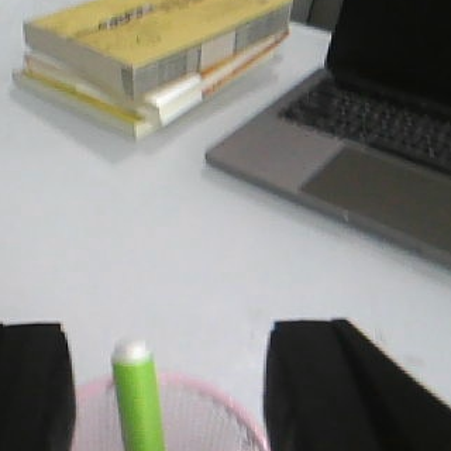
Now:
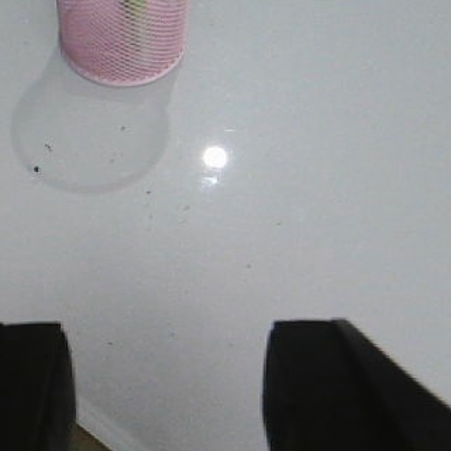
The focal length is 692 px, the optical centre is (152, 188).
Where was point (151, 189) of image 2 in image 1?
out of view
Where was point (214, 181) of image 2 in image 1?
out of view
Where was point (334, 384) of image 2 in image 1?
on the gripper
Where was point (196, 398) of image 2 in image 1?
out of view
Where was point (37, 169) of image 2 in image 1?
out of view
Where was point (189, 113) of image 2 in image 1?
out of view
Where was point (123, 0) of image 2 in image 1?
out of view
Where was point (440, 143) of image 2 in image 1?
out of view
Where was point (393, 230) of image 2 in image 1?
out of view
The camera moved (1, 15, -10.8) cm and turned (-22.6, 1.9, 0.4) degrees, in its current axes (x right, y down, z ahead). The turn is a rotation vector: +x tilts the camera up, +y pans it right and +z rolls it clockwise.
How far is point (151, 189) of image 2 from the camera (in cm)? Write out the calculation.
Same point in image 1: out of view, so can't triangulate
Depth ~ 39.3 cm
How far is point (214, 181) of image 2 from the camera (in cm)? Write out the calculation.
Same point in image 1: out of view, so can't triangulate
Depth ~ 39.8 cm
